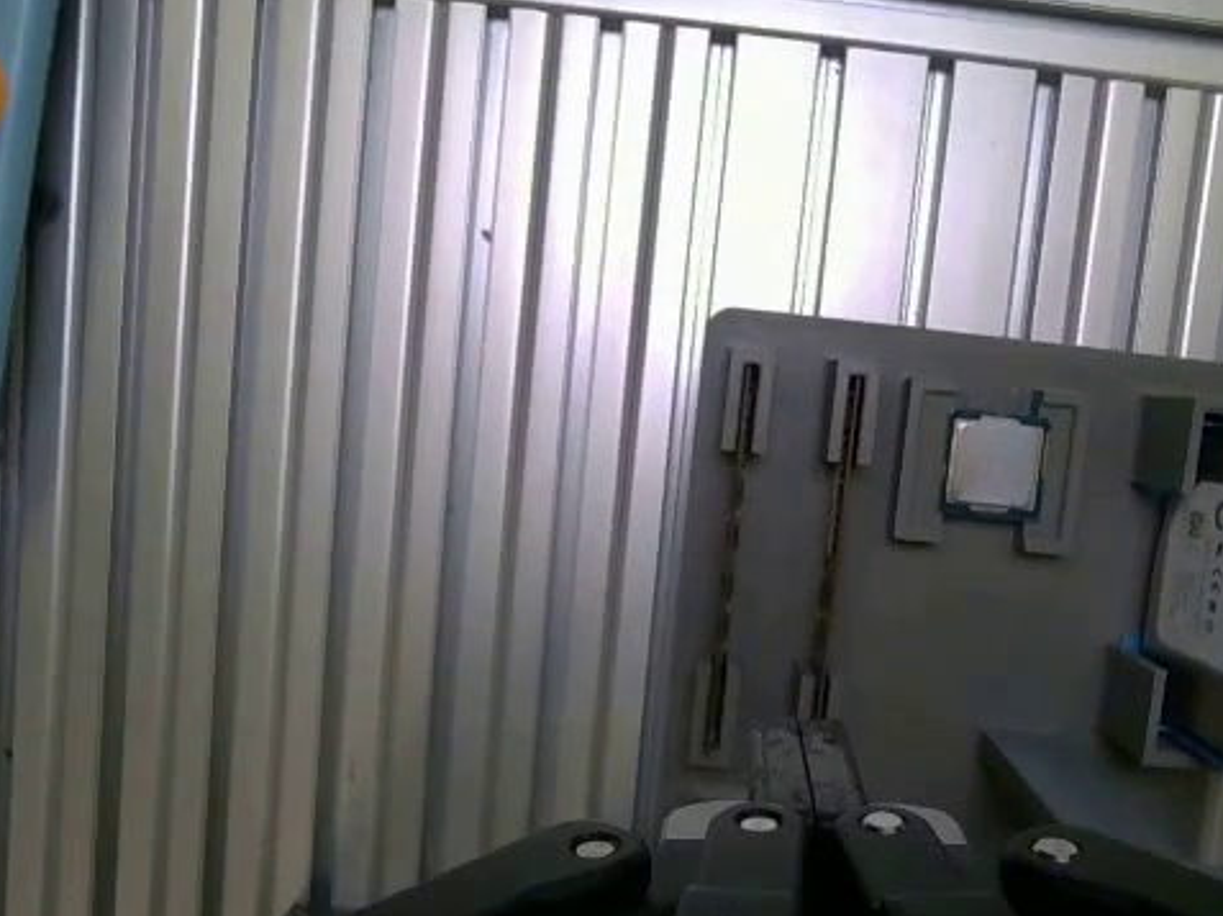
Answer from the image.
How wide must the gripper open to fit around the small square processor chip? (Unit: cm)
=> 3.3
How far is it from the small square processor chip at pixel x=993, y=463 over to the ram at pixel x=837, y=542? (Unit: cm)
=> 6.1
